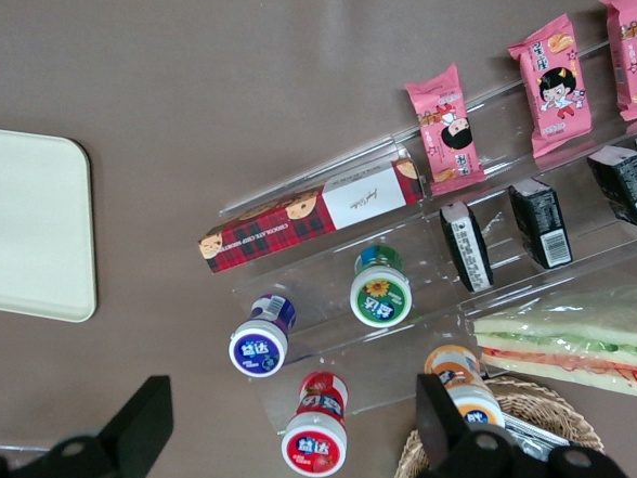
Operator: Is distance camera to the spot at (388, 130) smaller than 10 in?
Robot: No.
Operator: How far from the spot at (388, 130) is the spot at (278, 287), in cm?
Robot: Around 23.1 cm, point to point.
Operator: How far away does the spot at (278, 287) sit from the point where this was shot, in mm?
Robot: 516 mm from the camera.
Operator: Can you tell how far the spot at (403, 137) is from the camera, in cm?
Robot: Maybe 49.0 cm.
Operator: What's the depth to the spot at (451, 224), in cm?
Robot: Somewhere near 37.5 cm.
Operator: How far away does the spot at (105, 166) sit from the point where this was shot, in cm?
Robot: Roughly 54.9 cm from the viewpoint.
